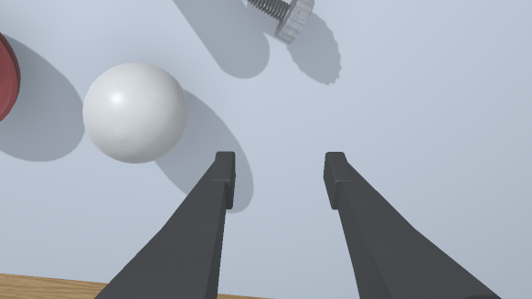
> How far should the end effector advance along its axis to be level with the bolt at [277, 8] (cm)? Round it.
9 centimeters
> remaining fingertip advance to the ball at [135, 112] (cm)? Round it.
5 centimeters
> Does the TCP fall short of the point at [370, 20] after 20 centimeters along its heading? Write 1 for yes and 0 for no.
0
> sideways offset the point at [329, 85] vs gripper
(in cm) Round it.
Right by 4 centimeters
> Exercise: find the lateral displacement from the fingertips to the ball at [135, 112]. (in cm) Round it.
Left by 7 centimeters
